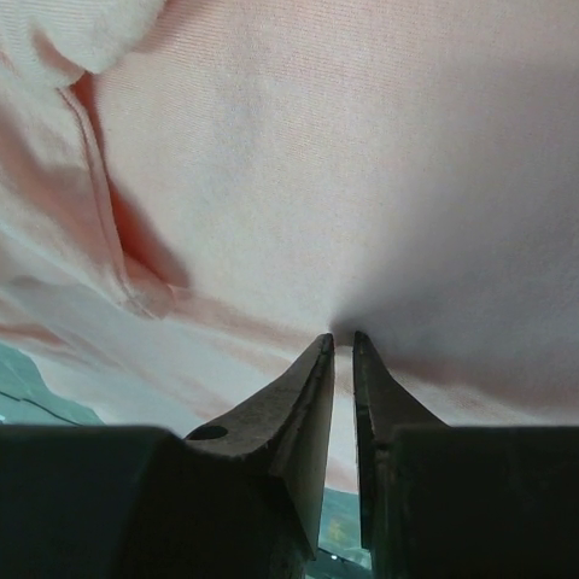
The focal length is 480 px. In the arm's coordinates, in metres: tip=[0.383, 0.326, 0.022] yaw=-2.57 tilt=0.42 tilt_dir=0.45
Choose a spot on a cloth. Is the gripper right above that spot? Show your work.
Cloth: at (487, 186)
Where the gripper would land: (345, 340)
Offset right in the picture: about 0.032 m
Offset up in the picture: about 0.067 m
Picture right, in the arm's axes = (cos(yaw), sin(yaw)) = (cos(-2.57), sin(-2.57)) = (-0.841, -0.541)
Picture up, in the arm's axes = (-sin(yaw), cos(yaw)) = (0.541, -0.841)
Move = offset right * picture right + offset up * picture up = 0.032 * (-0.841, -0.541) + 0.067 * (0.541, -0.841) = (0.009, -0.074) m
Target = tip + move = (0.383, 0.326) + (0.009, -0.074) = (0.392, 0.252) m
Length of the move = sqrt(0.009^2 + (-0.074)^2) = 0.075 m
Lined up (within 0.02 m)? 0.075 >= 0.02, so no
